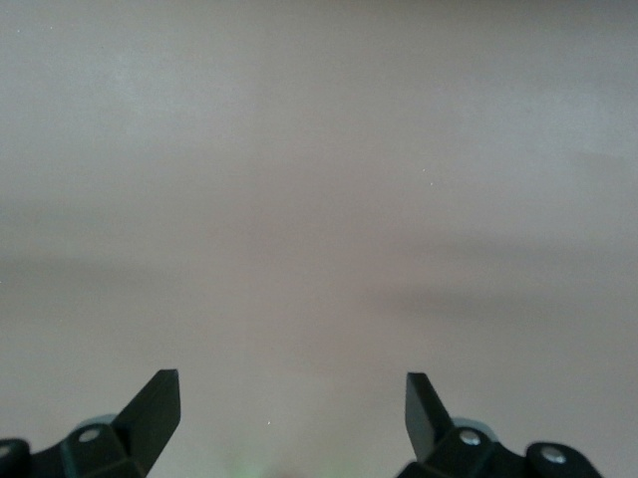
- Find the depth of the point at (x=200, y=232).
- 591 mm
- How far off is the point at (x=127, y=449) from whoever took this picture?
- 114 mm
- How far does the point at (x=528, y=17) lie from the point of view of this shot?
- 515 mm
- Depth of the point at (x=515, y=54) from the viewer?
- 526 mm
- What is the true 3D distance from the point at (x=200, y=232) to the point at (x=528, y=17)?
- 552 mm
- What's the distance to the point at (x=195, y=258) from the camera position?
- 600 mm
- Estimate the distance between the camera and the point at (x=103, y=115).
- 554 mm
